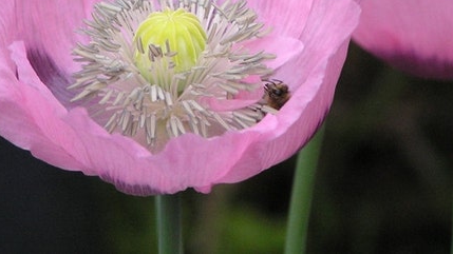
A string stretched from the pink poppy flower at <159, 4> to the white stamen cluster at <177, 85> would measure 2.2 cm.
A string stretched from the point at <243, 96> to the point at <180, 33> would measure 2.3 cm.
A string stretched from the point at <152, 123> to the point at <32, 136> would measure 5.0 cm.
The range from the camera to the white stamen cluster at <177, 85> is 45.5 cm.
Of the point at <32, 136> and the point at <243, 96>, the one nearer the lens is the point at <32, 136>.
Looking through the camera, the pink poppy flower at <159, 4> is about 46.7 cm away.
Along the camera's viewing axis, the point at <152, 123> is 44.0 cm out.
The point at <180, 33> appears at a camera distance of 44.8 cm.
